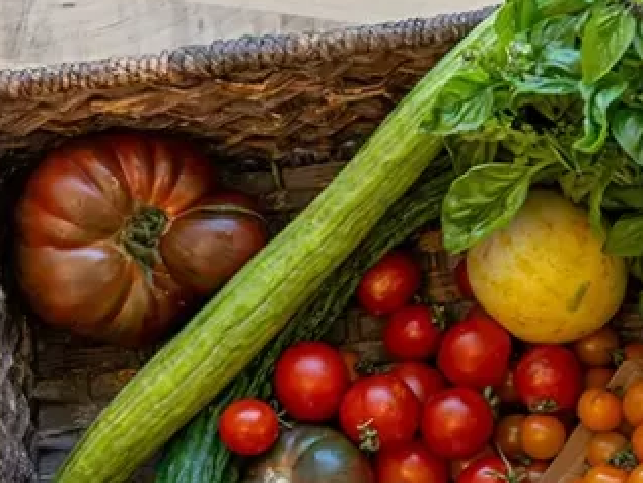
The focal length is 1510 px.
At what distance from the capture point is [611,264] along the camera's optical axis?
101 cm

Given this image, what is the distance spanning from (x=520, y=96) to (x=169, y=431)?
13.7 inches

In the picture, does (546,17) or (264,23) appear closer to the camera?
(546,17)

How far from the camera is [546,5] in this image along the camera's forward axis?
916 mm

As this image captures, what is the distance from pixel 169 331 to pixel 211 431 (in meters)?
0.09

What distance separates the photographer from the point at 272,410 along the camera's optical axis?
1.07 m

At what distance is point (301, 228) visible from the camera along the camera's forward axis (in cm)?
105

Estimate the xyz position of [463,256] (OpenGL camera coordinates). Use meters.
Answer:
(0.10, -0.01, -1.10)

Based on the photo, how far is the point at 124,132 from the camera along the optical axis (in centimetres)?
110

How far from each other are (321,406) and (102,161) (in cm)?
23

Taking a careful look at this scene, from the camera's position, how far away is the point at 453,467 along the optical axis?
3.55ft

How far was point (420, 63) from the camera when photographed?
1037mm

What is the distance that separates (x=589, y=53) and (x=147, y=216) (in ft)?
1.23

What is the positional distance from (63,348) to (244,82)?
0.87 feet

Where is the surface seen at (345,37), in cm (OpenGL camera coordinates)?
(2, 14, -101)

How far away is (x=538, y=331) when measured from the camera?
104cm

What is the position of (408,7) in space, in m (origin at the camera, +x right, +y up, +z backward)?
(0.07, 0.19, -1.21)

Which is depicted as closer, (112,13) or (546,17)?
(546,17)

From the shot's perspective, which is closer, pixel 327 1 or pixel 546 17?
pixel 546 17

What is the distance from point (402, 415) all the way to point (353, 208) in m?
0.15

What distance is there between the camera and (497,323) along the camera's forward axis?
1065 millimetres
